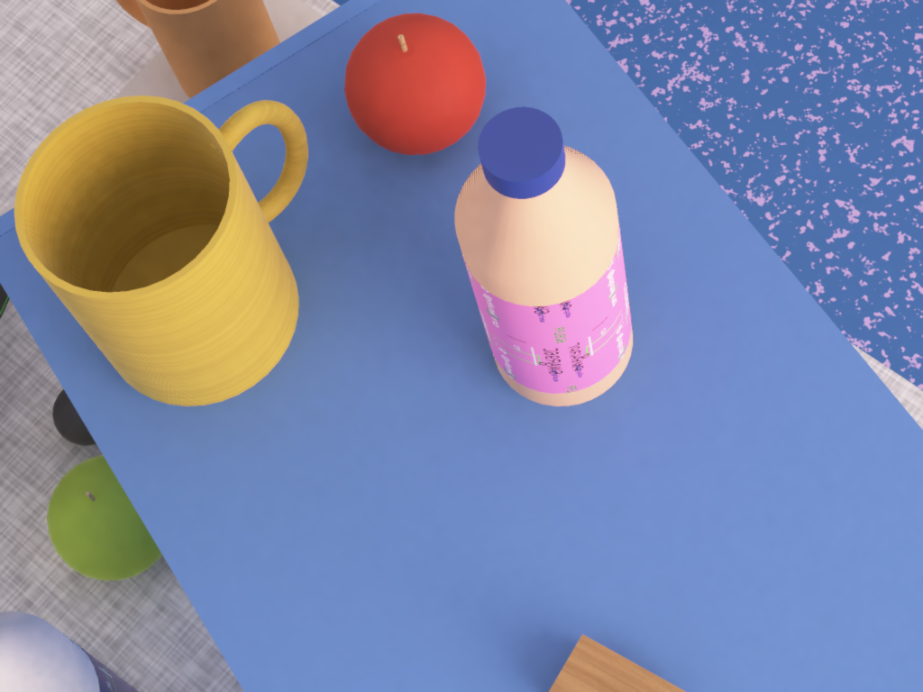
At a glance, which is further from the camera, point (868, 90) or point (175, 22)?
point (868, 90)

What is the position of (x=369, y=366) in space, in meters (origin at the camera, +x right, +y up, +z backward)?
(-0.041, -0.009, -0.820)

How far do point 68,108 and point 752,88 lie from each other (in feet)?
3.56

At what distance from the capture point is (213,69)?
1.19 m

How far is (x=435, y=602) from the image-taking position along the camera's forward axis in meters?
0.77

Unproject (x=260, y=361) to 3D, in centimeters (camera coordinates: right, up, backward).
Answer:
(-8.8, -0.7, -81.2)

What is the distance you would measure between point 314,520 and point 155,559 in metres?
0.32

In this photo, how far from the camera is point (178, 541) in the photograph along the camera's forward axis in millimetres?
800

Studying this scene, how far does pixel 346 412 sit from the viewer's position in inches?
32.01

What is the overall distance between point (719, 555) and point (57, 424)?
0.50m

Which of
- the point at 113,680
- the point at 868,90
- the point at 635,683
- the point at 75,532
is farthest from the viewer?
the point at 868,90

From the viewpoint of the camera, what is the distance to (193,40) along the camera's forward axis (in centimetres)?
115.3

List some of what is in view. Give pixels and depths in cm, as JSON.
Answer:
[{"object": "mug", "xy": [150, 221], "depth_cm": 84.1}]

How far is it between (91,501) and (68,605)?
86 mm

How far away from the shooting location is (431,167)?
0.86 m

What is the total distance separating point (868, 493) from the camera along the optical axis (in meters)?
0.77

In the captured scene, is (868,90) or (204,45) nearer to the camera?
(204,45)

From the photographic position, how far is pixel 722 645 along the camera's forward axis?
0.75 meters
